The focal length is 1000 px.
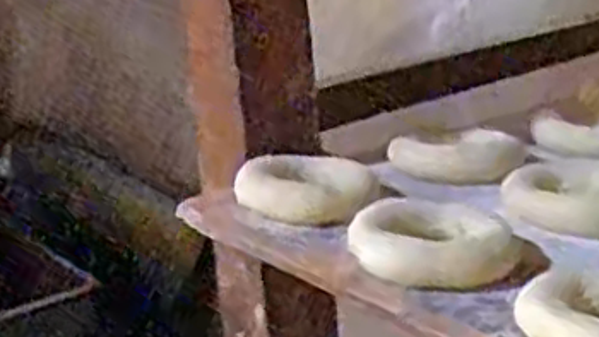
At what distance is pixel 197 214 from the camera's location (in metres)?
0.438

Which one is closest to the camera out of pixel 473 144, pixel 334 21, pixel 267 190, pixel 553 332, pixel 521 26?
pixel 553 332

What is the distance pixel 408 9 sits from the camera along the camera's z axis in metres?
0.614

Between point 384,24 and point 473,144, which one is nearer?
point 473,144

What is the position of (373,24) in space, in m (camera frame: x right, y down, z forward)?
(0.044, -0.085, 0.589)

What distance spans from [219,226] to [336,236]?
7.2cm

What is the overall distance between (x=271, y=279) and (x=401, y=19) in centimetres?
19.6

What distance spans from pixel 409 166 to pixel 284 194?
7.5cm

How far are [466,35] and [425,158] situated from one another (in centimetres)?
19.7

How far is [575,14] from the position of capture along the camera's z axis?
74.6cm

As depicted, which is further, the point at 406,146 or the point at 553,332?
the point at 406,146

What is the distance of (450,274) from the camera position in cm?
36.8

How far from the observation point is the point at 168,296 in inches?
51.67

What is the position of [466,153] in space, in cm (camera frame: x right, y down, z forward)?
(8.3, -0.8, 49.6)

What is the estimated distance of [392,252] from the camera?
375 mm

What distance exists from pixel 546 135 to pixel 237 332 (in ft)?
0.638

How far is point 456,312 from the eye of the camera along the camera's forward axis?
345mm

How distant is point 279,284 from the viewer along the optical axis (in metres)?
0.510

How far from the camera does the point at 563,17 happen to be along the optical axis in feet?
2.415

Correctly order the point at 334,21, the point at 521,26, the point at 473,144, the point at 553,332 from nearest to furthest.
the point at 553,332, the point at 473,144, the point at 334,21, the point at 521,26

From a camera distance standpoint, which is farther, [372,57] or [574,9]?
[574,9]

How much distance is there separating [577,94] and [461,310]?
0.289m

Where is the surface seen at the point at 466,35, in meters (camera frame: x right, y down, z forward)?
(0.111, -0.089, 0.664)
